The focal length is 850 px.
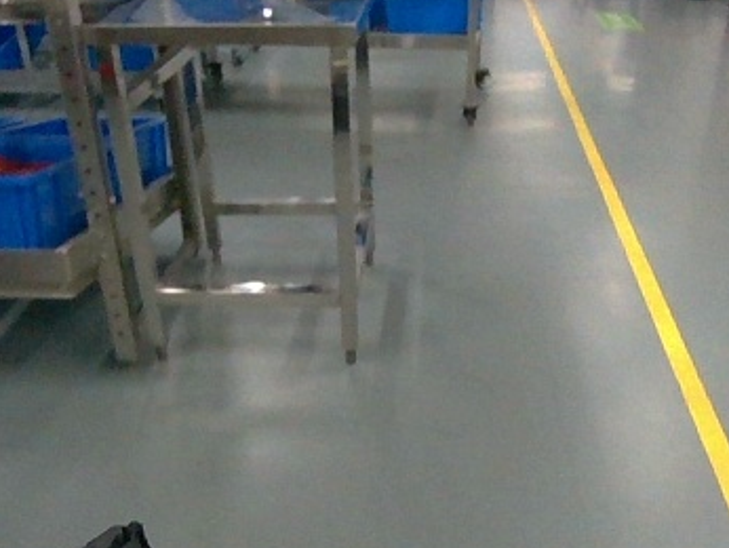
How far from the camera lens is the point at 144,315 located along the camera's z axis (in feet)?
6.84

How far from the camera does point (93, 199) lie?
1863 mm

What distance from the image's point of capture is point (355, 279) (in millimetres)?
1949

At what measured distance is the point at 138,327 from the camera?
2.08 meters

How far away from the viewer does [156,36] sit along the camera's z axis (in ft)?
5.68

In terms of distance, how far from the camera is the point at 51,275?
179.9 cm

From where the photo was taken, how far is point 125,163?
6.120ft
